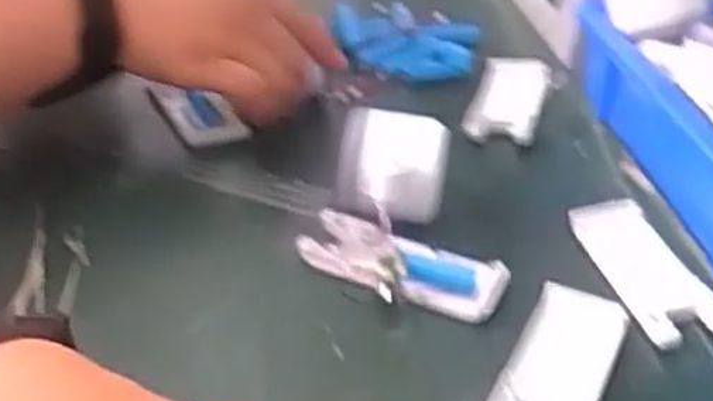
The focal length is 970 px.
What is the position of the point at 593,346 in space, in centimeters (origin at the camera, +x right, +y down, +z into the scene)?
(11.3, 7.0, 47.1)

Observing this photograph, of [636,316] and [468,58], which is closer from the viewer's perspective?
[636,316]

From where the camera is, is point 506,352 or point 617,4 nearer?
point 506,352

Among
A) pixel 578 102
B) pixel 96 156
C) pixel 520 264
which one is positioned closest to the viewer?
pixel 520 264

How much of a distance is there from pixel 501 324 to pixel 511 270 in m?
0.043

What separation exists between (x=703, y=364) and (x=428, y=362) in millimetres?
132

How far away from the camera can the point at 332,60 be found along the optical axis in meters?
0.623

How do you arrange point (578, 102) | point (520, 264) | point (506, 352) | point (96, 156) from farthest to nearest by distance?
point (578, 102)
point (96, 156)
point (520, 264)
point (506, 352)

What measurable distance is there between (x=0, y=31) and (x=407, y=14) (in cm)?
32.7

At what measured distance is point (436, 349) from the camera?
18.98 inches

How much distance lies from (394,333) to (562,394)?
3.45 inches

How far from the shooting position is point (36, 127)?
614 mm

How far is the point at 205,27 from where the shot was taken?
22.07 inches

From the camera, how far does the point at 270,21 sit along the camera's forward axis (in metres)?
0.571

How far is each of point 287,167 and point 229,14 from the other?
0.118 metres

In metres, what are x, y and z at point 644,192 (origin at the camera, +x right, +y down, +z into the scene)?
(0.168, -0.005, 0.577)

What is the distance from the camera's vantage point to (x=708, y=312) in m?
0.492

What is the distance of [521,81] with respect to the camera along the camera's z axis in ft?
2.303

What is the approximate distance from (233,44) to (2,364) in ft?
1.005

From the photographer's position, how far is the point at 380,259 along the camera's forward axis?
0.500 metres

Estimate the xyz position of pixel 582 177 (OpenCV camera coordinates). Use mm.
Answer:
(136, -14, 593)

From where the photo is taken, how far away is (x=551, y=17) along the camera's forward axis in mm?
789

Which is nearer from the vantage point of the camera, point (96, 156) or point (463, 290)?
point (463, 290)
